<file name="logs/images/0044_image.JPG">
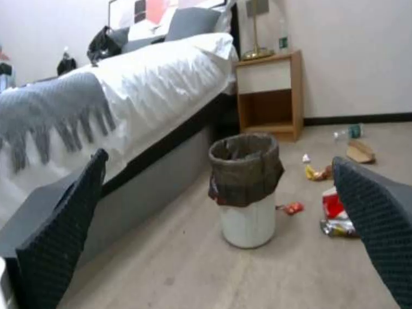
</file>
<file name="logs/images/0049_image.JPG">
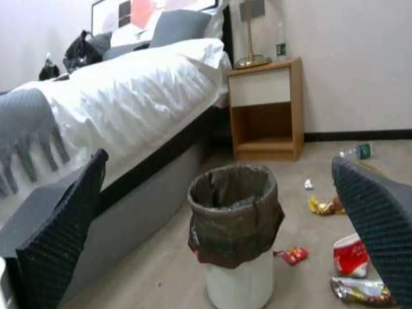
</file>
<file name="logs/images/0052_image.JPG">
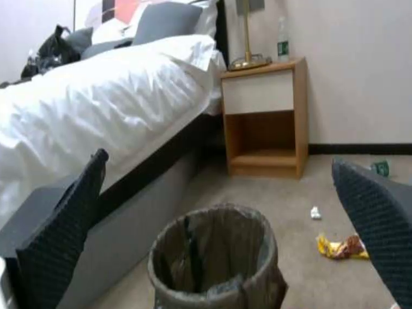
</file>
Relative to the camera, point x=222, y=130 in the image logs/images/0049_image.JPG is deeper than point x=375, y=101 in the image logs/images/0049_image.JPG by 1.6 ft.
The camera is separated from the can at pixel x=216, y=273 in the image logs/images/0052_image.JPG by 2.1 ft.
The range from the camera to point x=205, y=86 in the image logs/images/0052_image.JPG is 4.1 ft.
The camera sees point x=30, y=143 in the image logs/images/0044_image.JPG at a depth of 2.5 ft.
